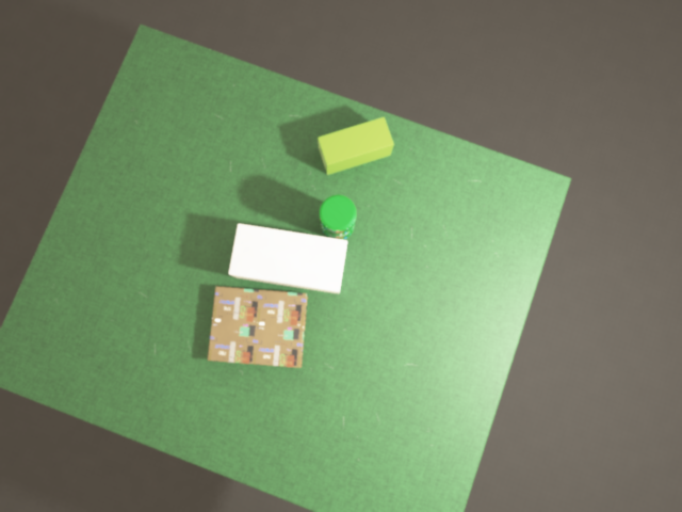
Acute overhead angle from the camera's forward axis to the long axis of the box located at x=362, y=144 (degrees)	70°
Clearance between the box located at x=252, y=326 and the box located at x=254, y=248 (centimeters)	1.1 centimetres
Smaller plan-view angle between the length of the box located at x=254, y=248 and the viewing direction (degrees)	83°
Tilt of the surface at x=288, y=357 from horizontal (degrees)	0°
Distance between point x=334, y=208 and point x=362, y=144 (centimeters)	16.1 centimetres
